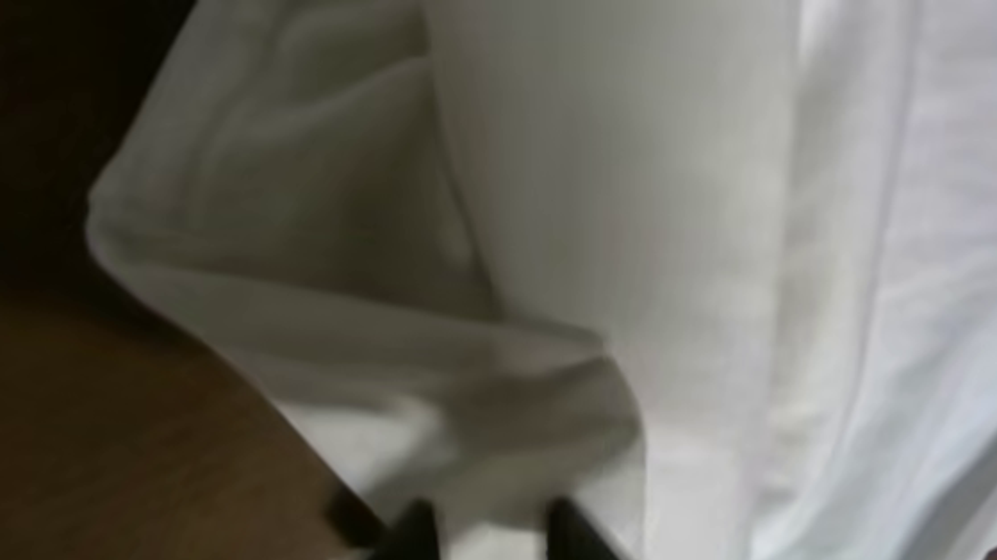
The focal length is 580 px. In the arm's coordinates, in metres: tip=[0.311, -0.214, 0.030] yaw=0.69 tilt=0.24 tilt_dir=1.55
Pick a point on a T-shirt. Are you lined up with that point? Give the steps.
T-shirt: pixel (632, 268)
Where the gripper would land: (462, 432)
Gap right in the picture ≈ 0.038 m
Gap up in the picture ≈ 0.035 m
Picture right, in the arm's axes = (cos(yaw), sin(yaw)) = (cos(0.69), sin(0.69)) = (0.771, 0.637)
Picture up, in the arm's axes = (-sin(yaw), cos(yaw)) = (-0.637, 0.771)
Move = gap right × picture right + gap up × picture up = 0.038 × (0.771, 0.637) + 0.035 × (-0.637, 0.771) = (0.007, 0.051) m
New position = tip + move = (0.311, -0.214) + (0.007, 0.051) = (0.318, -0.163) m
Length of the move = √(0.007² + 0.051²) = 0.051 m
Lined up (within 0.02 m)? 0.051 ≥ 0.02, so no
